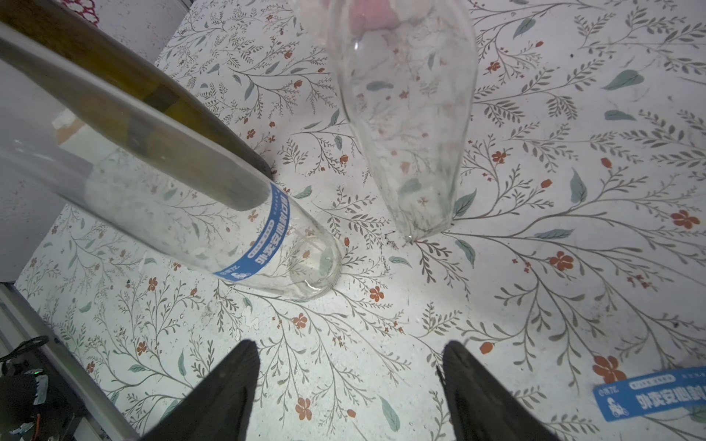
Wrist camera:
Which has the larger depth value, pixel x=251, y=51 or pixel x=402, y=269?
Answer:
pixel x=251, y=51
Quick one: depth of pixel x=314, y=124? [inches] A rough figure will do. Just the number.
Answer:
14
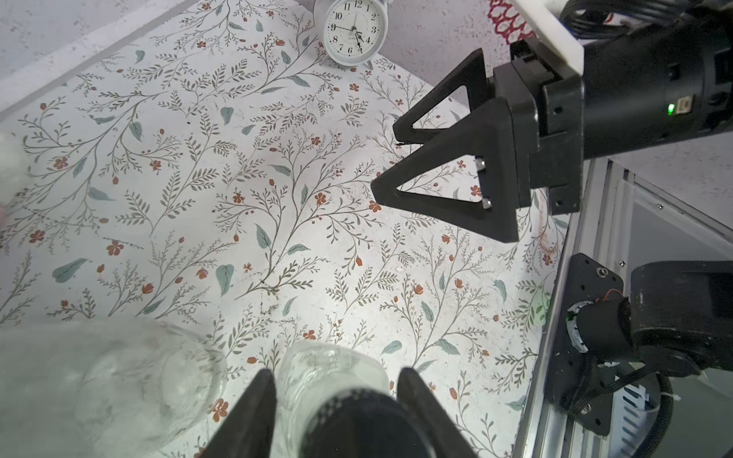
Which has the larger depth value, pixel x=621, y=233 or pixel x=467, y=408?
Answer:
pixel x=621, y=233
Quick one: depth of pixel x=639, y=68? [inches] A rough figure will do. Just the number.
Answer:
5
